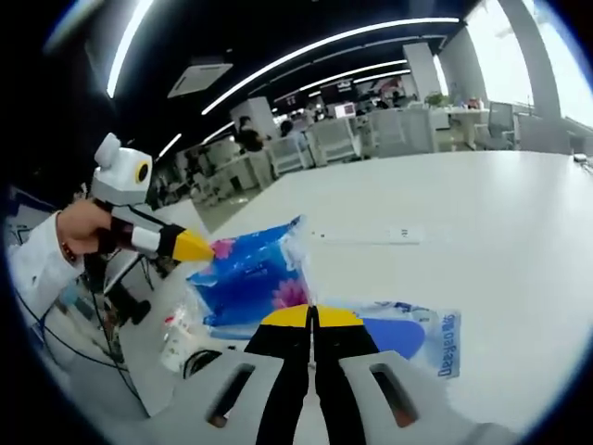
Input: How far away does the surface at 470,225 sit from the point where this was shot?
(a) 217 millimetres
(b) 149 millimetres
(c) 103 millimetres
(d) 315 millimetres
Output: d
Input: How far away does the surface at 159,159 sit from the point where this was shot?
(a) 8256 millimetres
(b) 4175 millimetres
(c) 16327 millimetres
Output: b
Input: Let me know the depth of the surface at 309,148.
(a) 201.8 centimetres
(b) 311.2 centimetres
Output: b
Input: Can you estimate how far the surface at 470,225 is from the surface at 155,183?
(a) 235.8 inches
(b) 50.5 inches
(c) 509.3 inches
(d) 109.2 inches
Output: a
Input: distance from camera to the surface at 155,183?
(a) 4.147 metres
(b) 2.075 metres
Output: a
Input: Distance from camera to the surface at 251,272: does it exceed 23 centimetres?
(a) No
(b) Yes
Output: a
